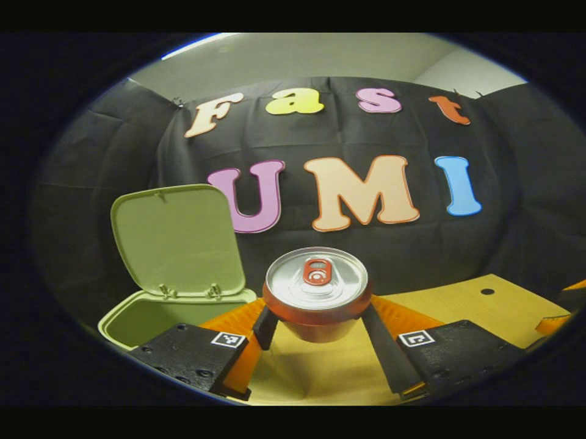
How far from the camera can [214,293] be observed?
0.809 ft

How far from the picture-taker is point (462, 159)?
44.1 cm

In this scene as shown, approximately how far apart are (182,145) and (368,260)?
0.96m

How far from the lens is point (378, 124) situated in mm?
558

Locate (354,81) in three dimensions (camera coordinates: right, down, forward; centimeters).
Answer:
(23.5, -69.0, 59.9)

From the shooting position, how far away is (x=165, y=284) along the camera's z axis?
23.5 centimetres

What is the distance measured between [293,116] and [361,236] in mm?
557

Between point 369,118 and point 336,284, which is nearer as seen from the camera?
point 336,284

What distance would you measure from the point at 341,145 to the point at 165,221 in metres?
0.56

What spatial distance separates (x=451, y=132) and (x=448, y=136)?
3.2 centimetres

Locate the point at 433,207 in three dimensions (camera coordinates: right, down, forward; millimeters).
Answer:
(451, -49, 500)

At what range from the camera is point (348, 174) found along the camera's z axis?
1.850ft

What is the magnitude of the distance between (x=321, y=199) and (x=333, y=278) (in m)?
0.50

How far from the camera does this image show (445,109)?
46.5 cm

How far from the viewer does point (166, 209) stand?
21.9cm

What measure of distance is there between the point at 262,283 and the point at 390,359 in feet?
2.38

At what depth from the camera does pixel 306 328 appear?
0.328 ft

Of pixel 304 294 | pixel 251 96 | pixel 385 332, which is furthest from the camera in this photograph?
pixel 251 96

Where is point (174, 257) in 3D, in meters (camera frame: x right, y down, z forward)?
(-0.171, 0.059, 0.233)

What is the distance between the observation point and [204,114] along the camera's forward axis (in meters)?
0.73

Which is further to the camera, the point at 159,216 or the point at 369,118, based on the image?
the point at 369,118

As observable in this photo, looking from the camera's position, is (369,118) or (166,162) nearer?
(369,118)

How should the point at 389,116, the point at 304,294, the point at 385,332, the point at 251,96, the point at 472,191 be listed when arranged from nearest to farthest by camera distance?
the point at 385,332, the point at 304,294, the point at 472,191, the point at 389,116, the point at 251,96
